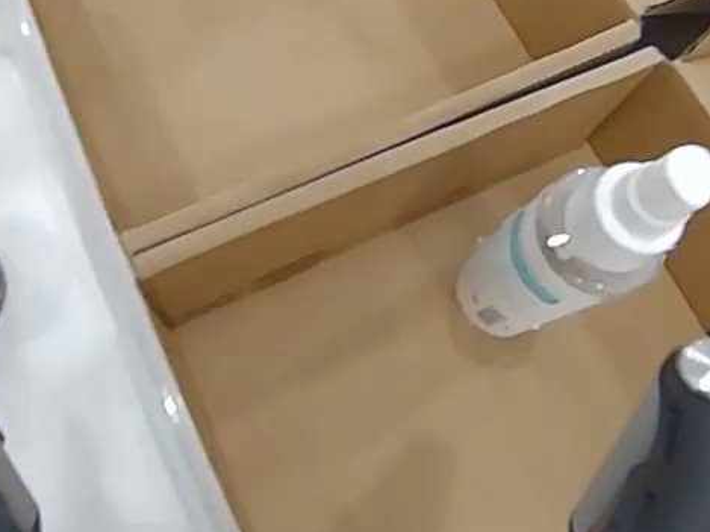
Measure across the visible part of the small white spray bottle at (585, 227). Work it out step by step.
Actual size ≈ 3.9 cm
Edges: (564, 174), (614, 298)
Size in pixels = √((614 − 564)² + (298 − 174)²) = 134 px
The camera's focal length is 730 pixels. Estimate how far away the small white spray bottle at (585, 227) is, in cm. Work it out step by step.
Depth = focal length × actual size ÷ size in pixels = 730 × 3.9 ÷ 134 = 21.2 cm
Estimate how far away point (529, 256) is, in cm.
22.4
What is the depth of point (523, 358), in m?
0.293
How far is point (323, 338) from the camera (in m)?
0.287
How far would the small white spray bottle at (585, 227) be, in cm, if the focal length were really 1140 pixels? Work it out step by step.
Depth = focal length × actual size ÷ size in pixels = 1140 × 3.9 ÷ 134 = 33.2 cm
